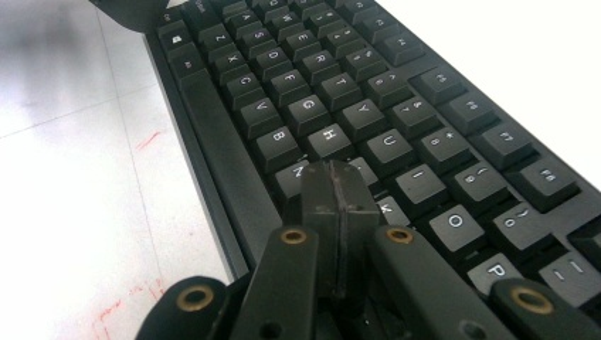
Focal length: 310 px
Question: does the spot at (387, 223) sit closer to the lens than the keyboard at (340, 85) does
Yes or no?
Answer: yes

